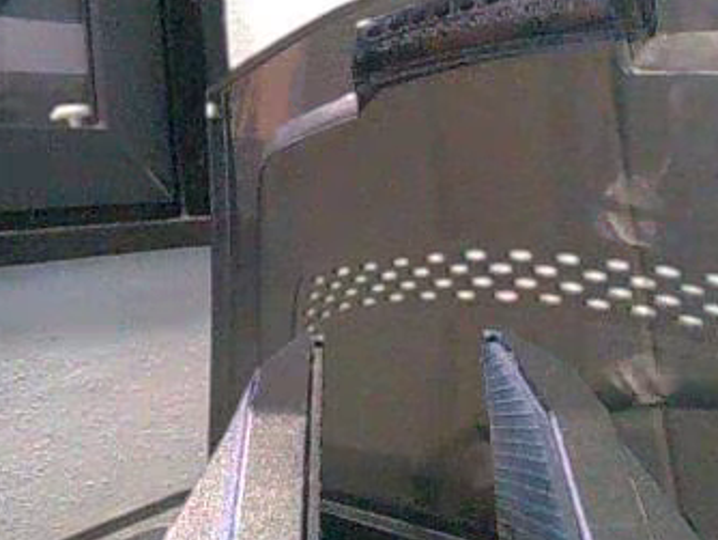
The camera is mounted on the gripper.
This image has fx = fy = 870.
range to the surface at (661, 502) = 8 centimetres.
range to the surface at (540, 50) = 38 centimetres.
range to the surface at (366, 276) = 47 centimetres.
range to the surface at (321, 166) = 49 centimetres.
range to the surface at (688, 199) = 35 centimetres.
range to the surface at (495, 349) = 11 centimetres.
